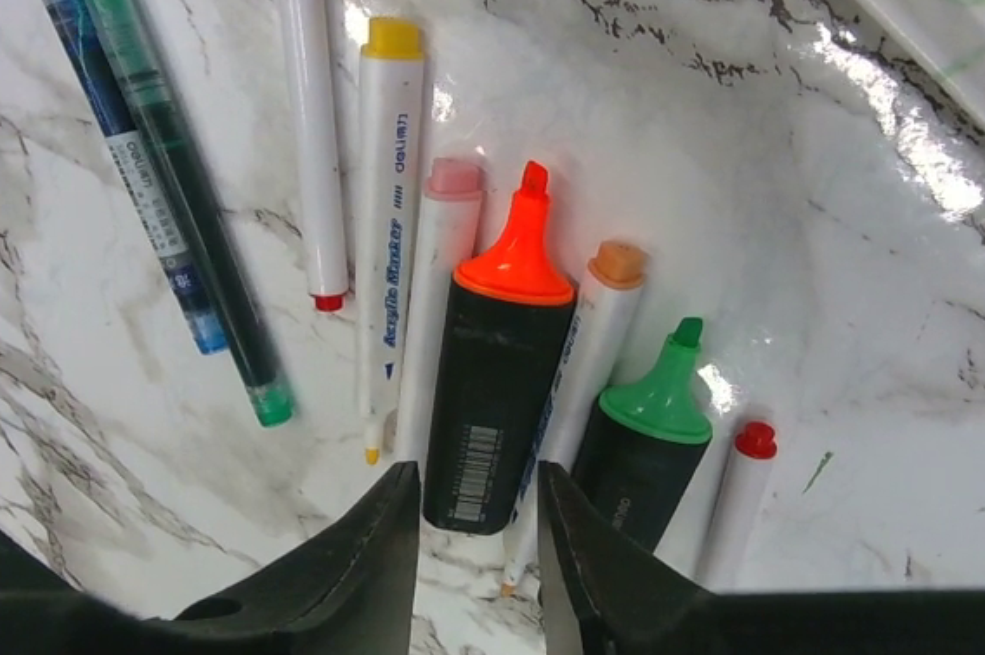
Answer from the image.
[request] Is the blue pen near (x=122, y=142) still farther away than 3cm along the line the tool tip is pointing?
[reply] Yes.
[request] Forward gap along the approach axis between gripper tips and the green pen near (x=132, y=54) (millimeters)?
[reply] Around 72mm.
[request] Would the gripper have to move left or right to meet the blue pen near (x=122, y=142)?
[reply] Left.
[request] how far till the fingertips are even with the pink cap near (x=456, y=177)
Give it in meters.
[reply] Around 0.045m.
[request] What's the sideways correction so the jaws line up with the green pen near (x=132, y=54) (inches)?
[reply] Left: 3.0in.
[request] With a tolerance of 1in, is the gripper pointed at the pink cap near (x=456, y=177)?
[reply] No.
